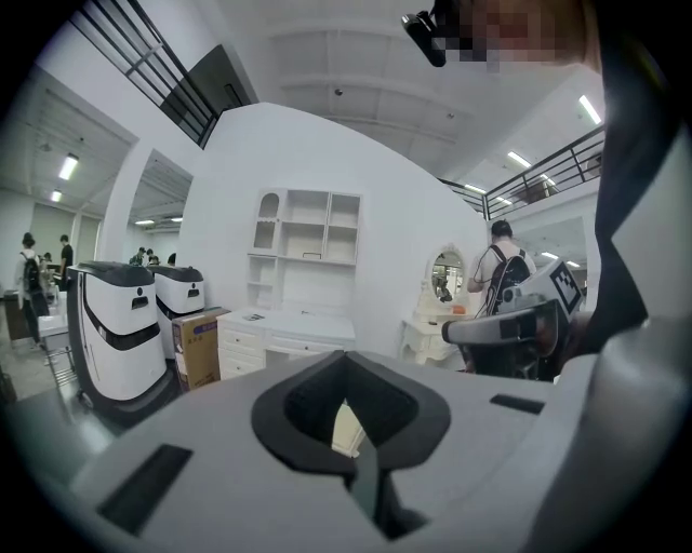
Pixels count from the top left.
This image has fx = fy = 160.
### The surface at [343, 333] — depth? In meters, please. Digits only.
1.10

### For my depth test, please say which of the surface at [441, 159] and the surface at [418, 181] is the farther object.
surface at [441, 159]

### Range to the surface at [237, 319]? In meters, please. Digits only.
1.04

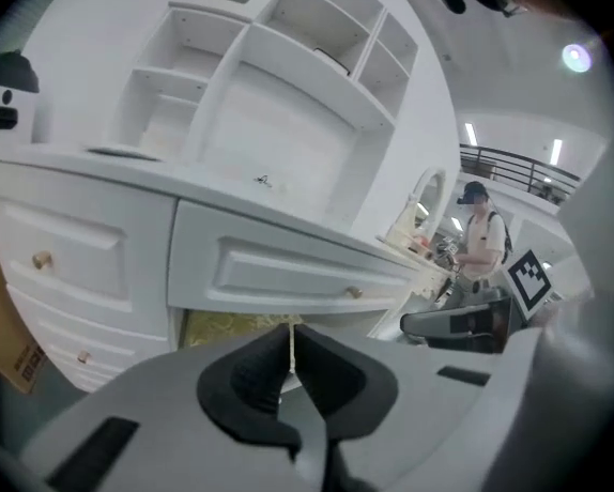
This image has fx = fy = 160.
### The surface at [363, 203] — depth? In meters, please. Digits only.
0.76

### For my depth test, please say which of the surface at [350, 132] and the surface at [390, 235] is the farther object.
surface at [390, 235]

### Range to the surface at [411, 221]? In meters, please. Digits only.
1.48

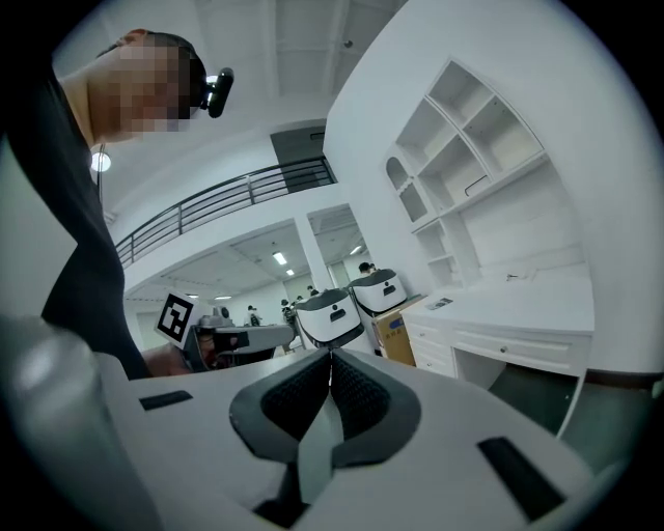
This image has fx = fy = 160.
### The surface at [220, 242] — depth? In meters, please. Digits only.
2.29

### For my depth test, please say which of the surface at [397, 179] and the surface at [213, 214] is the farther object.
surface at [213, 214]

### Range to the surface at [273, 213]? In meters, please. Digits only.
2.45

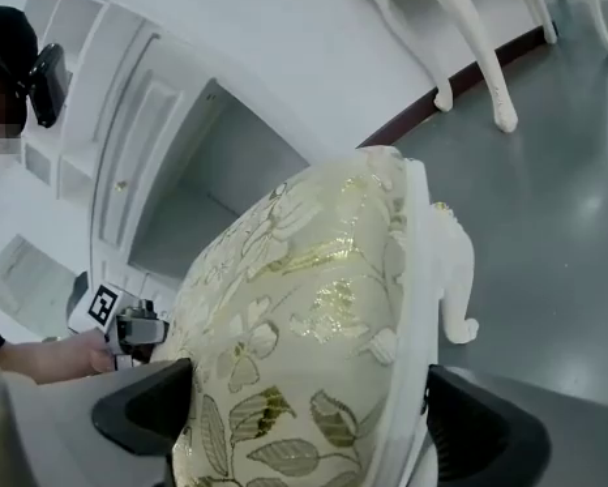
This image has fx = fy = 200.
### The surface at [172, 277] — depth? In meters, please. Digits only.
0.61

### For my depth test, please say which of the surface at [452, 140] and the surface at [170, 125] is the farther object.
surface at [452, 140]

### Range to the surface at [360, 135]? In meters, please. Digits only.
0.87

